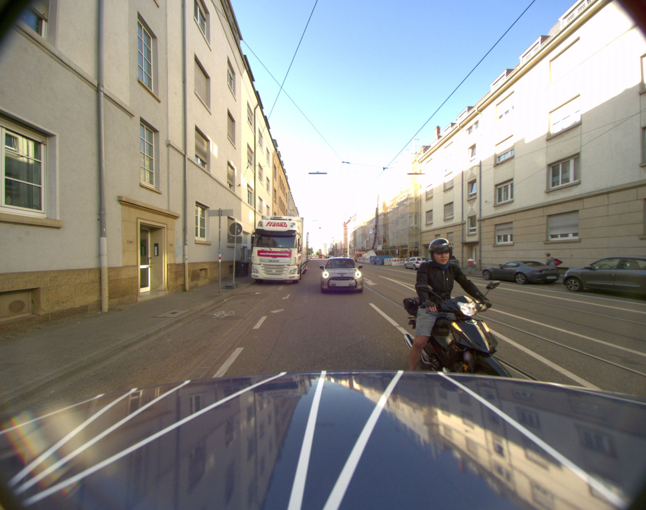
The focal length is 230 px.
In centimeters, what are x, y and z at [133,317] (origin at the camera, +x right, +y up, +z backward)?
(-485, -152, -576)

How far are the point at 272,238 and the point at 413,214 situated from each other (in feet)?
85.3

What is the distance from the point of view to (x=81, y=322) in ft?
16.7

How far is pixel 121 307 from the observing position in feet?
20.2

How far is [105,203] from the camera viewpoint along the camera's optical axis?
5.73 m

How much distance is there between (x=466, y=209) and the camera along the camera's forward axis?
72.3ft

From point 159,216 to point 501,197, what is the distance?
78.2 ft

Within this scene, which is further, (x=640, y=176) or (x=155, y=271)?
(x=640, y=176)

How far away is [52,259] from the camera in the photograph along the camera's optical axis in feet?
15.1

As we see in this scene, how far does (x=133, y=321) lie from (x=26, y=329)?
5.15 ft

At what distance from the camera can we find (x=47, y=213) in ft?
14.8

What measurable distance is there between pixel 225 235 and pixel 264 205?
1157 cm

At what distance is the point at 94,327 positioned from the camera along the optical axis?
4.95 m

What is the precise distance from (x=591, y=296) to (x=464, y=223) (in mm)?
14176

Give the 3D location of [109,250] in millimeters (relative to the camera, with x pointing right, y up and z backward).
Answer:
(-5525, 184, -5843)

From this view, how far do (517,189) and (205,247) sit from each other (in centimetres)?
2098

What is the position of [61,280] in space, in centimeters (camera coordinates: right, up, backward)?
(-543, -47, -469)

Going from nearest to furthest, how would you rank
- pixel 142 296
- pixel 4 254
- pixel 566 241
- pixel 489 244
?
pixel 4 254
pixel 142 296
pixel 566 241
pixel 489 244

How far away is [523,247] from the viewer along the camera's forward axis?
15977 millimetres

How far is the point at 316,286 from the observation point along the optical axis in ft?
39.6

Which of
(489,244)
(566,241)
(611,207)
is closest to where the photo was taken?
(611,207)

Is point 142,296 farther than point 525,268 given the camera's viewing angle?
No

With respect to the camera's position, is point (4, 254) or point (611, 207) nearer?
point (4, 254)
